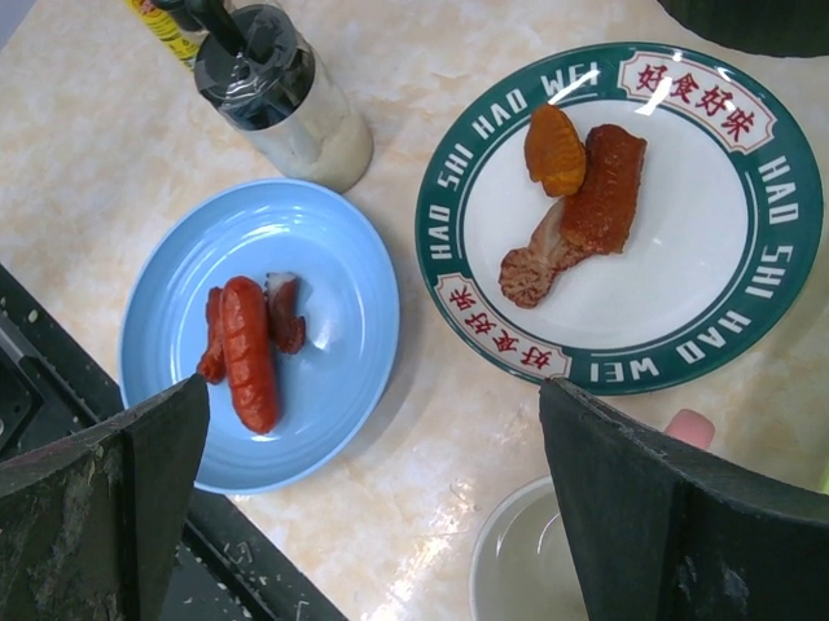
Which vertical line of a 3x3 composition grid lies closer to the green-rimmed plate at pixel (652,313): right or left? Right
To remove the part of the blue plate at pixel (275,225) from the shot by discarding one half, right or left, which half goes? Left
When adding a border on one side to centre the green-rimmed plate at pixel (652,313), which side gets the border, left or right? Right
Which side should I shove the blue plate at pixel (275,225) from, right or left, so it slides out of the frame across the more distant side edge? Left
